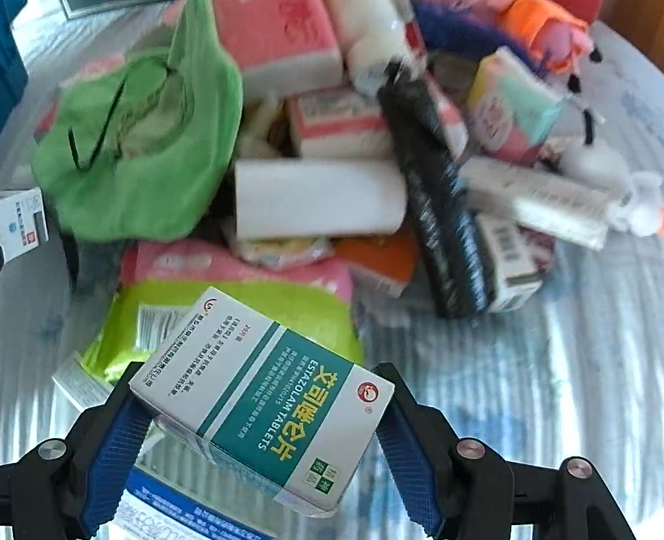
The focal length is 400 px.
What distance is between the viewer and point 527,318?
263mm

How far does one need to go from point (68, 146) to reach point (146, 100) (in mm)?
78

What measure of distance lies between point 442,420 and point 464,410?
6.20 inches

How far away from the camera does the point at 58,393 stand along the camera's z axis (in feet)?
0.693

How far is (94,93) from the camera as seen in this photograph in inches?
10.70

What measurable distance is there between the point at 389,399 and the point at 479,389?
164 mm

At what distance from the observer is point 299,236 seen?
0.233m

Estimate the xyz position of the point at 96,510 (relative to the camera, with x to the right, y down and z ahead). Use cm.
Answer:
(-4.6, 5.1, 6.1)

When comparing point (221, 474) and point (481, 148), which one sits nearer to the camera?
point (221, 474)

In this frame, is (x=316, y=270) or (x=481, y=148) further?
(x=481, y=148)

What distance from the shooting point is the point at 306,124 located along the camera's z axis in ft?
0.817

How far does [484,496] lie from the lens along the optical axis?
66 millimetres

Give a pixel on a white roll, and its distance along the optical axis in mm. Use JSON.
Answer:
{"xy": [315, 197], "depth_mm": 225}

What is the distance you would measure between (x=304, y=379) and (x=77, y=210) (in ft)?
0.722

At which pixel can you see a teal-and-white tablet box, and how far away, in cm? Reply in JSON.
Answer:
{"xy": [263, 392], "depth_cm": 9.6}

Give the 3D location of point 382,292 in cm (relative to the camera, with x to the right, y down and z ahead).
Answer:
(3.4, 1.4, 26.0)

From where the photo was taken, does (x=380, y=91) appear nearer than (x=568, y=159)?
Yes

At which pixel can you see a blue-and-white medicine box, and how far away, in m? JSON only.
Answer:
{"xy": [192, 534], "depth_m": 0.169}

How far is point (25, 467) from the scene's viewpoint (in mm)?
57

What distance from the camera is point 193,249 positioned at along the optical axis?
0.230 metres
